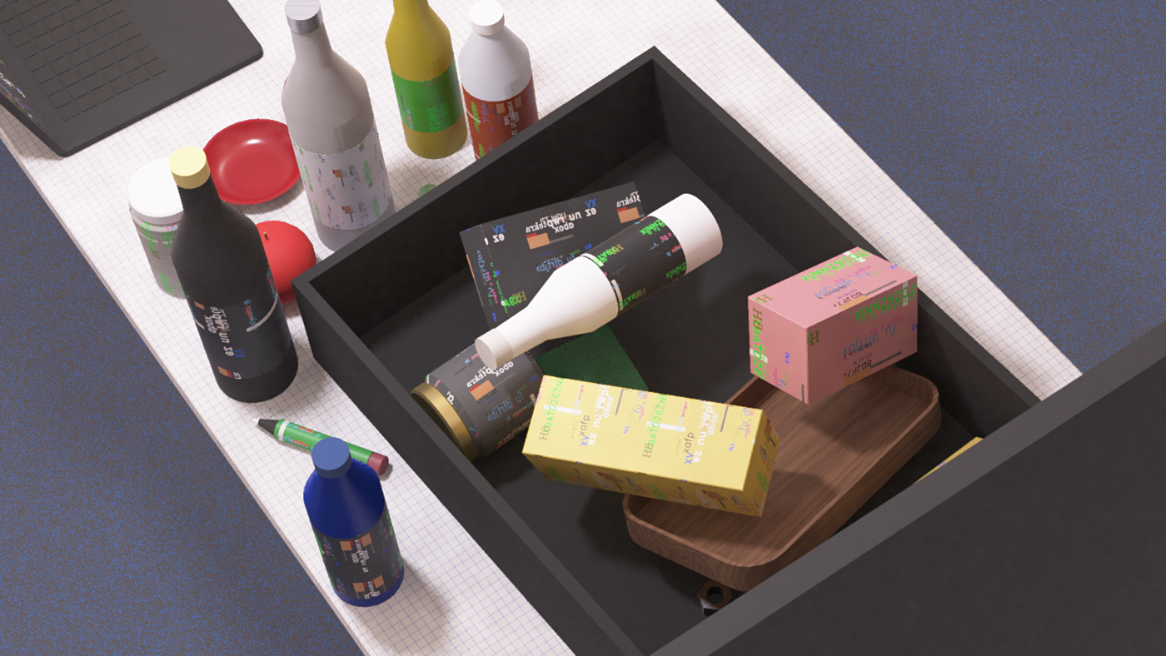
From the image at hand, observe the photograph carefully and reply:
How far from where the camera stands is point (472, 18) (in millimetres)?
2141

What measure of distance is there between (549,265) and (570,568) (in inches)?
10.15

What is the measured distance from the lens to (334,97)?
82.51 inches

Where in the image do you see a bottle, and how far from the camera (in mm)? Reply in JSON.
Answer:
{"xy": [333, 133], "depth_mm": 2115}

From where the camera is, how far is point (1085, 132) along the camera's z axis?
11.094 feet

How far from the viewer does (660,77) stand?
7.291 feet

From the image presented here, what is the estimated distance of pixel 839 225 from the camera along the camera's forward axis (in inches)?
82.37

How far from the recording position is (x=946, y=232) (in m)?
3.304

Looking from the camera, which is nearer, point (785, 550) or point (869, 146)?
point (785, 550)

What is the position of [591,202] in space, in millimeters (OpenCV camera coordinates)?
(8, -109, 2122)

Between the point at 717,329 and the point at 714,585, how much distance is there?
0.870 ft

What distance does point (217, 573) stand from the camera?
3.091 m

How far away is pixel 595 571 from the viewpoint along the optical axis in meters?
2.054

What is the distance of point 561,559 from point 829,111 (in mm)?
1505

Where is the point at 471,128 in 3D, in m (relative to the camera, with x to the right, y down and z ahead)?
(-0.102, -0.183, 2.252)

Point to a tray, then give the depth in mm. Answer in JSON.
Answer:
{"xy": [804, 479], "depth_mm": 2029}

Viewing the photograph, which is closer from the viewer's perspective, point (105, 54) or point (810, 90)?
point (105, 54)

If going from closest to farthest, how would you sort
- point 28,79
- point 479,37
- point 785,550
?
point 785,550 < point 479,37 < point 28,79

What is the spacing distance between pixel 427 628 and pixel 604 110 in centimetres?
50.3
